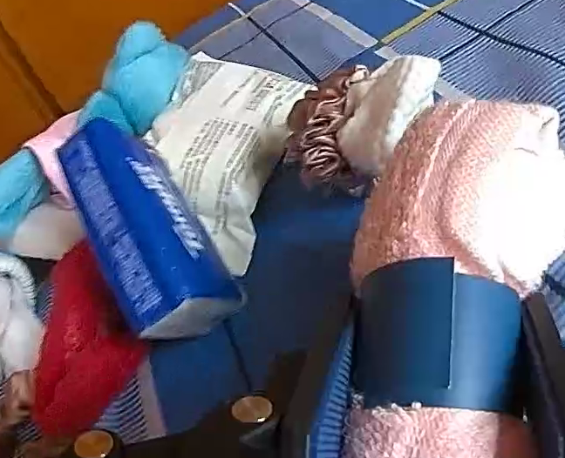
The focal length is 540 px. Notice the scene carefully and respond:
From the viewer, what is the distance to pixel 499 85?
8.55 inches

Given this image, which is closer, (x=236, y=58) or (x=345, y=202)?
(x=345, y=202)

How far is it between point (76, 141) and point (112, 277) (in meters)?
0.050

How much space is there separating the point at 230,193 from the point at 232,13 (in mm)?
272

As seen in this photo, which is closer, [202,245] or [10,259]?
[202,245]

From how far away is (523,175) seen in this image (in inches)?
4.30

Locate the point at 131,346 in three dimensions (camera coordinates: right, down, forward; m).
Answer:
(-0.061, 0.046, 0.204)

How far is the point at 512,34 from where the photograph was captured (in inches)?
9.37

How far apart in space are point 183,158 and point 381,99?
0.099 metres

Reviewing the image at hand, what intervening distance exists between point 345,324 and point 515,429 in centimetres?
4.0

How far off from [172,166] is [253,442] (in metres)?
0.169

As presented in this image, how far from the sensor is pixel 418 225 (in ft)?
0.369

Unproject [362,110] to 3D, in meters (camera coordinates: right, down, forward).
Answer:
(0.028, -0.042, 0.185)

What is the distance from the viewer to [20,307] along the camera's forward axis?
0.244 m

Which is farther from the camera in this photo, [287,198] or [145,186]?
[287,198]

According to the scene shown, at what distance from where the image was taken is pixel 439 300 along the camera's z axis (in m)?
0.100

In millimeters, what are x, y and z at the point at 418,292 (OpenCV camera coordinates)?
(26, 13, 103)

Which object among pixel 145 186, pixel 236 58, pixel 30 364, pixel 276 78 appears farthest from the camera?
pixel 236 58

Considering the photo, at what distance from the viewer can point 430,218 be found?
4.41 inches

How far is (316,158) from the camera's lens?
0.198 m

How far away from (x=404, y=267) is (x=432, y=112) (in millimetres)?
44

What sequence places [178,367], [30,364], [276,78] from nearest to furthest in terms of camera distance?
[178,367], [30,364], [276,78]

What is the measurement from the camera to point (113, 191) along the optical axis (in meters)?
0.176
